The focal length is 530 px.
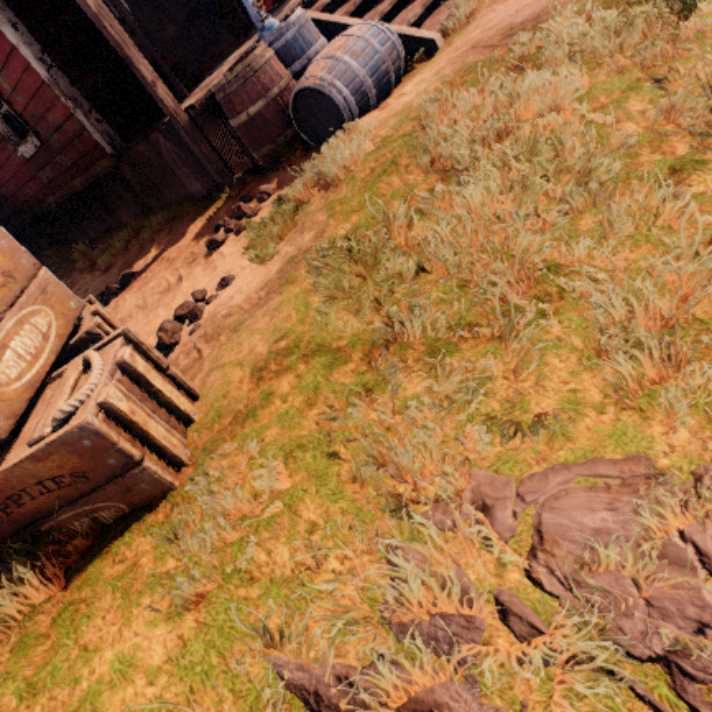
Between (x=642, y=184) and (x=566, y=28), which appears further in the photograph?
(x=566, y=28)

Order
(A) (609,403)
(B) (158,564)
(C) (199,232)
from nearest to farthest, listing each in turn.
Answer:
(B) (158,564)
(A) (609,403)
(C) (199,232)

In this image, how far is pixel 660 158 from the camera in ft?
8.53

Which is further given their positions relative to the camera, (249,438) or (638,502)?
(249,438)

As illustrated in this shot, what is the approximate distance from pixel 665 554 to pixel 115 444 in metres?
1.85

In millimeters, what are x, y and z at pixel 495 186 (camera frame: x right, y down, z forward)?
(631, -781, 2570)

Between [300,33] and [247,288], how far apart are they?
118 inches

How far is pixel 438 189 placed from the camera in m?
2.95

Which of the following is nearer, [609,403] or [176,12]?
[609,403]

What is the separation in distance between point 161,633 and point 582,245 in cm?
223

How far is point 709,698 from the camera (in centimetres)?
138

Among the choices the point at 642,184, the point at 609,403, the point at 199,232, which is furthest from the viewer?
the point at 199,232

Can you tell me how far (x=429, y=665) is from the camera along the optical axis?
4.59 ft

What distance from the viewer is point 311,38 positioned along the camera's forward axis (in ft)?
16.4

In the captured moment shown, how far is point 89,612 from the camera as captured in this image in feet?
5.64

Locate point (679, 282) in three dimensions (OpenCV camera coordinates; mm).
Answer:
(1203, -272, 2140)

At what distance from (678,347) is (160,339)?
279 cm

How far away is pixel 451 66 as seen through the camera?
425 centimetres

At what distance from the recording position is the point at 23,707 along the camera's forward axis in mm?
1492

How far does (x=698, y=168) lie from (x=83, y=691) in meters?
3.07

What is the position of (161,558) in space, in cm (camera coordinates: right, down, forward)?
(-70, 73, 180)

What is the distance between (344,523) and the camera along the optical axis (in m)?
1.80

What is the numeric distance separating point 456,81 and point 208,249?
2.32 m
